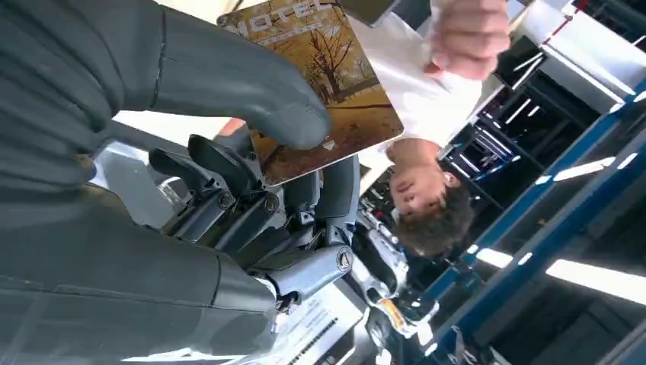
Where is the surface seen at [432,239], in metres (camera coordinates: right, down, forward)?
(0.274, 0.137, 0.830)

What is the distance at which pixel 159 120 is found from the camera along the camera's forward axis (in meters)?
0.540

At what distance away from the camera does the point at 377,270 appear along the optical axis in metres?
1.850

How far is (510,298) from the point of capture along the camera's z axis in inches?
126.95

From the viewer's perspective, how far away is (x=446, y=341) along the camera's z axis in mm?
3305

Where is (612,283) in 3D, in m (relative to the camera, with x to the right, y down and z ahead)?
(1.958, 0.668, 2.210)

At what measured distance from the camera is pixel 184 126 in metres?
0.593

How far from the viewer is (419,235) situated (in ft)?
2.734

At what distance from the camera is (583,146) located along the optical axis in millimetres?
4506

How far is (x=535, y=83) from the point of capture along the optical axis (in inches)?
194.75

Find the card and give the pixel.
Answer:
[336,99]
